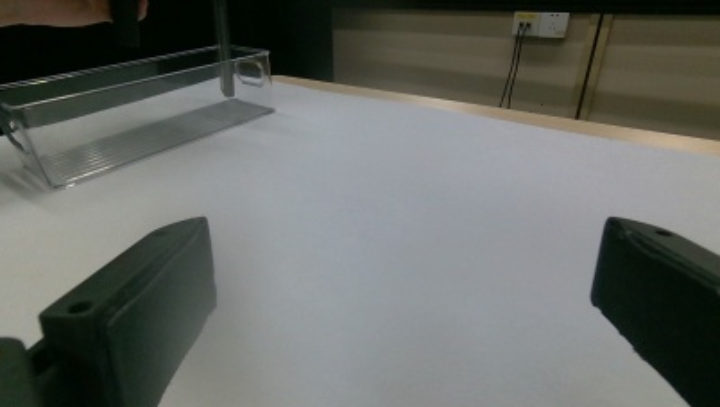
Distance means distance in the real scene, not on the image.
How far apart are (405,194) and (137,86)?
0.267m

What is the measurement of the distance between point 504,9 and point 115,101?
1012mm

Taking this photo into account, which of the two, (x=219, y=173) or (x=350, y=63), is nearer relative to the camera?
(x=219, y=173)

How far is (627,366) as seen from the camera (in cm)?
16.5

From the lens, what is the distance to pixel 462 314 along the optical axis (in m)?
0.197

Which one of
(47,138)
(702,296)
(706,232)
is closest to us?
(702,296)

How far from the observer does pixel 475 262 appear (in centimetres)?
23.0

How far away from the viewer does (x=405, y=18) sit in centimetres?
155.1

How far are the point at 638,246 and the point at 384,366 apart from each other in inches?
4.91

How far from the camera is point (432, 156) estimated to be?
0.360 m

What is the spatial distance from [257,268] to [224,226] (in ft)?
0.190

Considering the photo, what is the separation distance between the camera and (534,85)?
142.2 centimetres

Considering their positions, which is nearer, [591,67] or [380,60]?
[591,67]

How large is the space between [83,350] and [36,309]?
21.7 centimetres

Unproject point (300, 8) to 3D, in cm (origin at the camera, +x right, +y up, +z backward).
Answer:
(-20.6, 67.3, -134.0)

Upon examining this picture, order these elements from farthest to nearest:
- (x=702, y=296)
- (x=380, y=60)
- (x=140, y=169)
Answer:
(x=380, y=60)
(x=140, y=169)
(x=702, y=296)

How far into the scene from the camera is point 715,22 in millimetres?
1113

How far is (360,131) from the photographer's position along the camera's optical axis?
421mm

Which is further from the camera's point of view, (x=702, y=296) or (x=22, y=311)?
(x=22, y=311)

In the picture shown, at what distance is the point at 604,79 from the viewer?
132.1 centimetres

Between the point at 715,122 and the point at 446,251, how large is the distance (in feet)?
4.877

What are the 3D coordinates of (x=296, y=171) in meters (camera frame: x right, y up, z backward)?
(-0.056, 0.029, -0.347)

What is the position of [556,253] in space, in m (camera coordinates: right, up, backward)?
(0.119, -0.030, -0.233)
